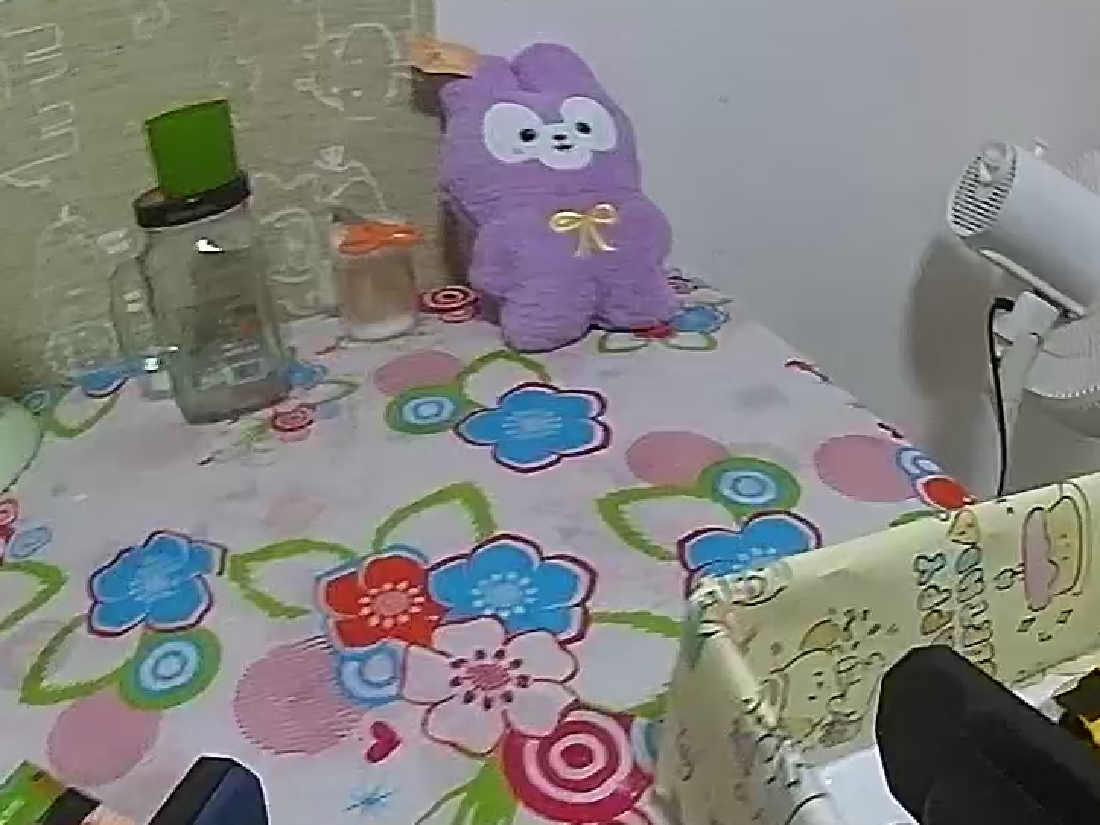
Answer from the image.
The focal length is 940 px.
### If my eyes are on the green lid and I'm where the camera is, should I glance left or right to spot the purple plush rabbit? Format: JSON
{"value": "right"}

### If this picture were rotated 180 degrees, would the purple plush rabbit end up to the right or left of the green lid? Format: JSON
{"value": "left"}

